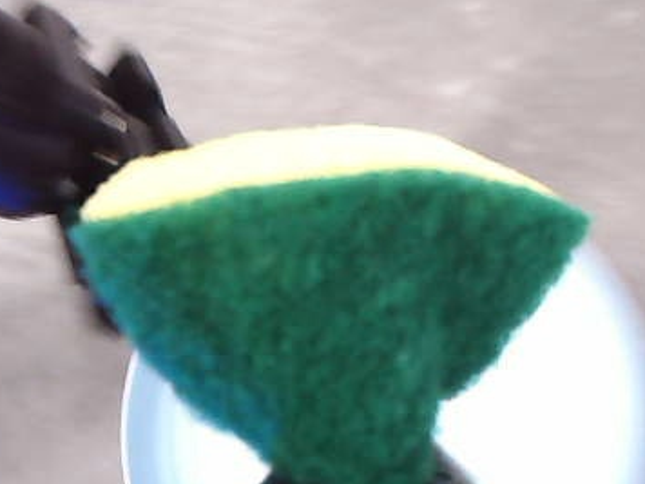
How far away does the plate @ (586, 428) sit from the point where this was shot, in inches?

14.9 inches.

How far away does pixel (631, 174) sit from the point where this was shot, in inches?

18.5 inches.

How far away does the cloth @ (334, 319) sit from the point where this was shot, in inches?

4.0 inches.

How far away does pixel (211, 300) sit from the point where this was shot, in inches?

4.0 inches.

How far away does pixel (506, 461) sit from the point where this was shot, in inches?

14.7 inches.

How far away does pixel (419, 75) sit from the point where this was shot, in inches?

21.8 inches.

